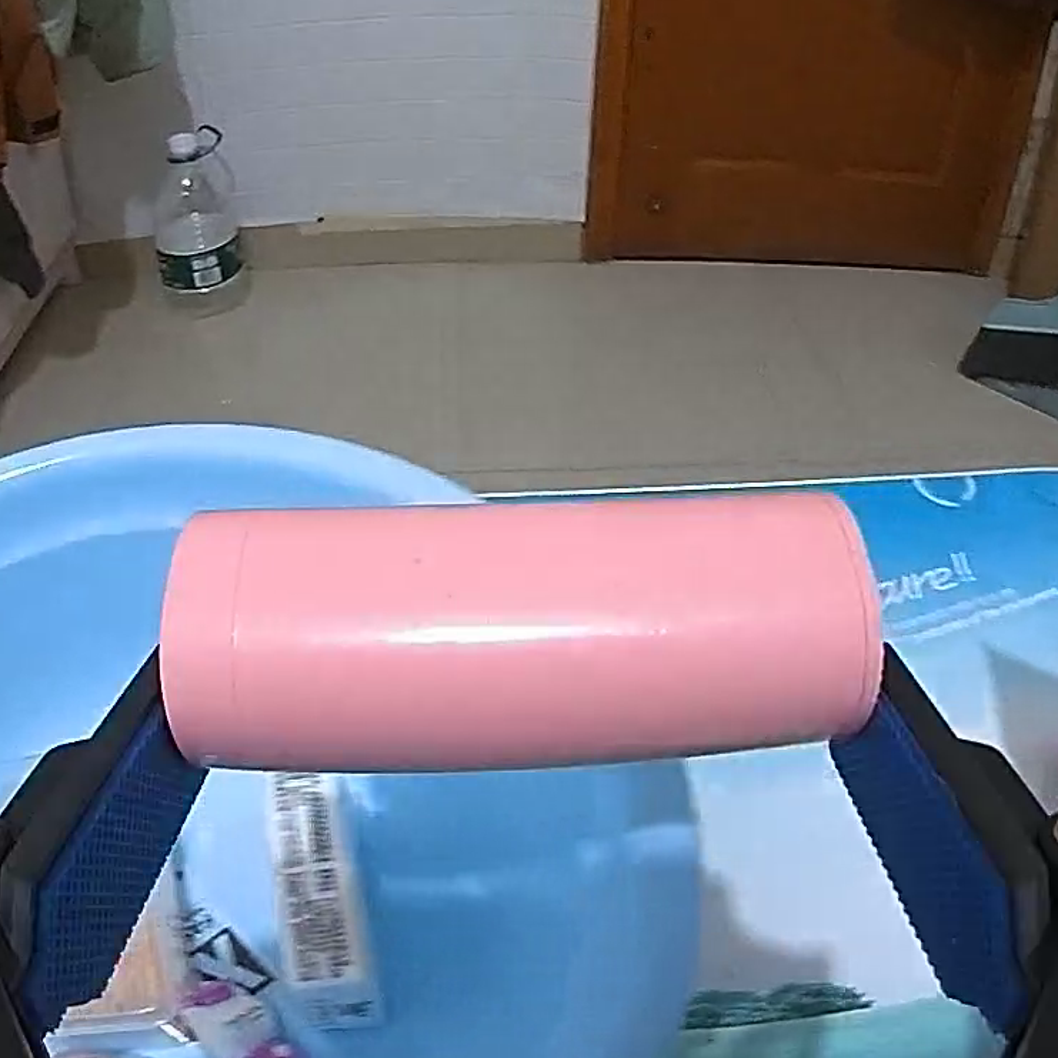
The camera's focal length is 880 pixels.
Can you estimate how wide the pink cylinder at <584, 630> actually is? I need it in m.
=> Around 0.031 m across.
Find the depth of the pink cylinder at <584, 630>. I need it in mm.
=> Its depth is about 94 mm.
